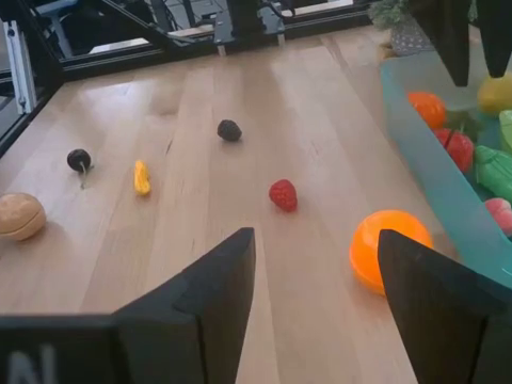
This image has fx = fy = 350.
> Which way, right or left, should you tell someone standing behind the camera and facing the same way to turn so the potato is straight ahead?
left
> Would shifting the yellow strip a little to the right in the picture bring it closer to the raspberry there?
yes
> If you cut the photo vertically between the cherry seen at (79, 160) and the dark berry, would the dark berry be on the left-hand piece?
no
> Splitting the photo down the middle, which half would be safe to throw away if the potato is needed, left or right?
right
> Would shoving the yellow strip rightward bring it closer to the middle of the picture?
yes
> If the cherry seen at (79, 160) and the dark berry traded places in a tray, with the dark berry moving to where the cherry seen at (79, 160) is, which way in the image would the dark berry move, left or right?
left
